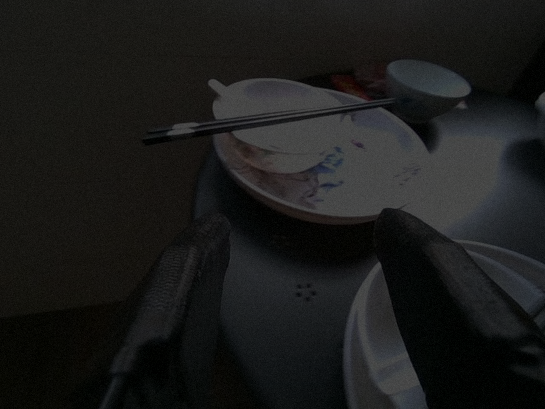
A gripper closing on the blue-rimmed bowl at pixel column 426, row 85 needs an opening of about 9.8 cm.
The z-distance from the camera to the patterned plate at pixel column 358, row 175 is 34.9 cm.
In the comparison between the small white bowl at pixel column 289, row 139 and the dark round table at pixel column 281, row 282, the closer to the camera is the dark round table.
